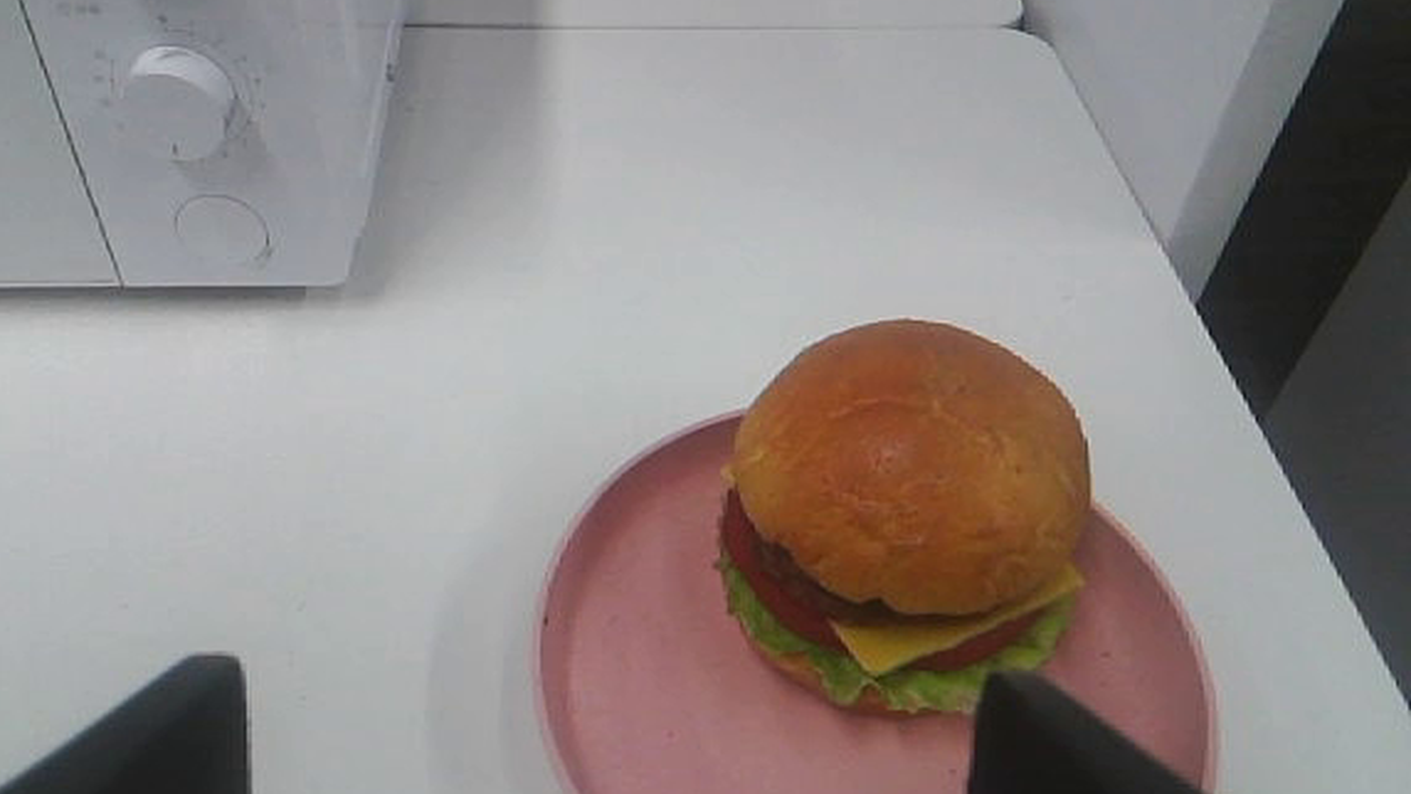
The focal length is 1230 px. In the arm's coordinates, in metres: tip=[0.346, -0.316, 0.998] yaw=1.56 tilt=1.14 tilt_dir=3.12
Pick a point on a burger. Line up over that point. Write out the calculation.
Burger: at (911, 511)
Where the gripper would land: below the picture
Error right in the picture: about 0.087 m
Error up in the picture: about 0.160 m
Picture right, in the arm's axes = (cos(yaw), sin(yaw)) = (cos(1.56), sin(1.56)) = (0.011, 1.000)
Picture up, in the arm's axes = (-sin(yaw), cos(yaw)) = (-1.000, 0.011)
Move = error right * picture right + error up * picture up = 0.087 * (0.011, 1.000) + 0.160 * (-1.000, 0.011) = (-0.159, 0.089) m
Target = tip + move = (0.346, -0.316) + (-0.159, 0.089) = (0.187, -0.227) m
Length of the move = sqrt((-0.159)^2 + 0.089^2) = 0.182 m
Lined up already (within 0.02 m)? 0.182 >= 0.02, so no
